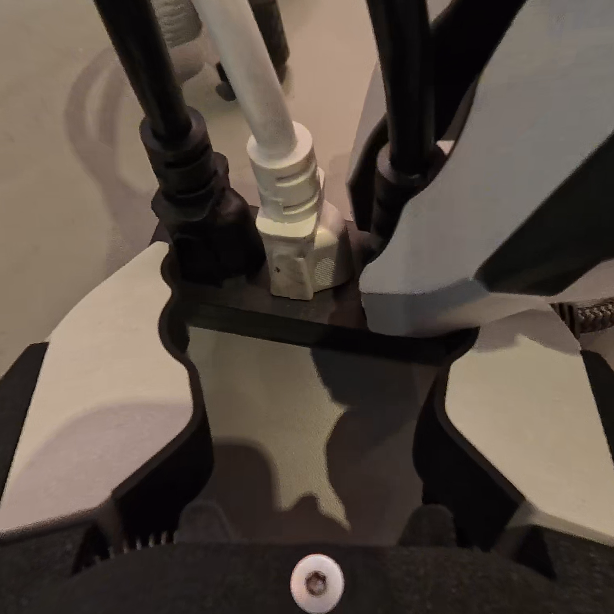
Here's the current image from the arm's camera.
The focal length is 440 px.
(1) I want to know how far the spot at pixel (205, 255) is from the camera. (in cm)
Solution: 12.5cm
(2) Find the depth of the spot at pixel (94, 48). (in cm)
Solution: 20.9cm
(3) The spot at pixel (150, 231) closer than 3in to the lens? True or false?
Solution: false
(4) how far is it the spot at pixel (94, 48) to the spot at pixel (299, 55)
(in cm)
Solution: 10.0cm
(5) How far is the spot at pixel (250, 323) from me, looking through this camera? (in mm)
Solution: 147mm
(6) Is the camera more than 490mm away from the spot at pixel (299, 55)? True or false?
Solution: false
